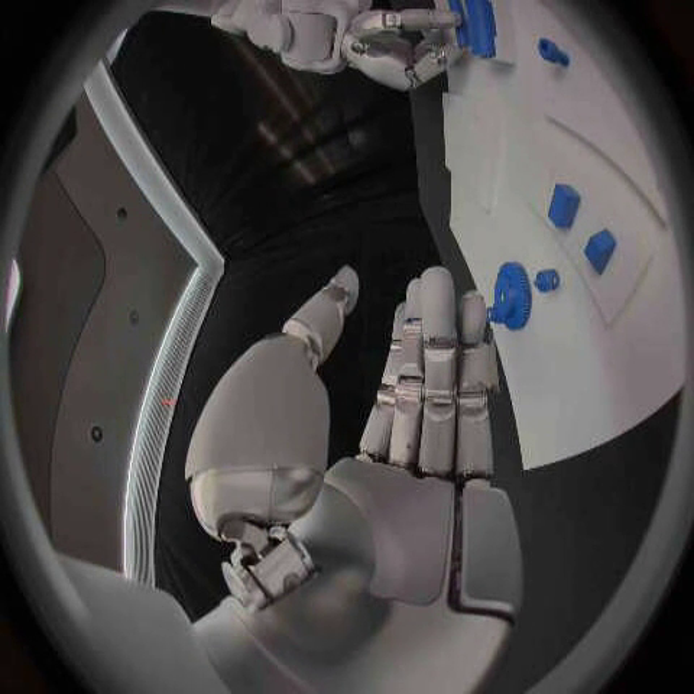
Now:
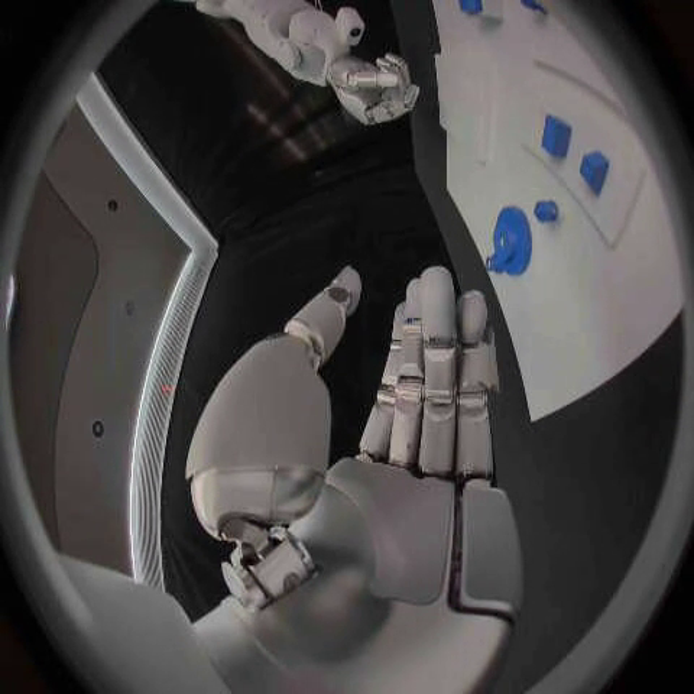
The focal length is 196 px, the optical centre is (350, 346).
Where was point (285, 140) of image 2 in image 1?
[294, 162]
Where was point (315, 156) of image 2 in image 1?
[324, 180]
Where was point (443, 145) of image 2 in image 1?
[447, 184]
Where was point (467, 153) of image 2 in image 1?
[472, 199]
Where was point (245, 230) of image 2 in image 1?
[251, 249]
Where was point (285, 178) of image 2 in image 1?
[292, 200]
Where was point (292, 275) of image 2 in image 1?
[297, 298]
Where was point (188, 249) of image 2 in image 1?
[195, 264]
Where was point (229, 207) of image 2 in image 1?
[236, 225]
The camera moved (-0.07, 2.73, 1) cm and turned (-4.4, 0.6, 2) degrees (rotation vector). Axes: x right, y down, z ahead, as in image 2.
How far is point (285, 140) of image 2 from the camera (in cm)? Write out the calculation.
Same point in image 1: (294, 162)
Lens distortion: too large to triangulate
Estimated depth ≈ 87.8 cm
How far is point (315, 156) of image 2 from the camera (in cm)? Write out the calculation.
Same point in image 1: (324, 180)
Lens distortion: too large to triangulate
Estimated depth ≈ 97.8 cm
